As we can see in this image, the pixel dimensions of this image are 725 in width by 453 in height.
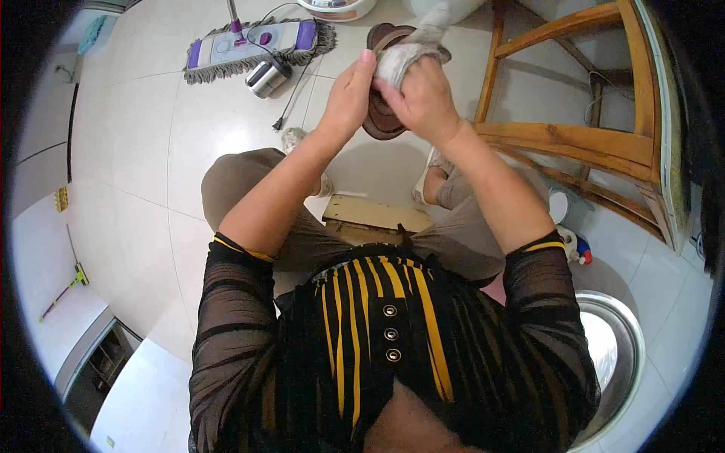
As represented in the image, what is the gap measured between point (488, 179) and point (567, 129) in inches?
9.12

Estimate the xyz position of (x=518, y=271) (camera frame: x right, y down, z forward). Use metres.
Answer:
(0.200, 0.066, 0.254)

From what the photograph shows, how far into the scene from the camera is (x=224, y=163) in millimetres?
299

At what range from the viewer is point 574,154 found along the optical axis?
27.9 centimetres

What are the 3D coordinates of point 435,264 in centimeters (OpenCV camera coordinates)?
(12.6, 8.1, 41.1)

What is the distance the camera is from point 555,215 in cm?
69.1

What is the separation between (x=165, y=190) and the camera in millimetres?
693

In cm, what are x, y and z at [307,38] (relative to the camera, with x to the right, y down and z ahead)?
(-18.2, -56.2, 53.1)

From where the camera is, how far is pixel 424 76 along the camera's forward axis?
0.215 metres

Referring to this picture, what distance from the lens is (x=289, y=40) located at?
20.61 inches

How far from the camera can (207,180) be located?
29.4 cm

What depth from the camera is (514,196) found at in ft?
0.816

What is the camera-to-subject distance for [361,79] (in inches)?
8.50
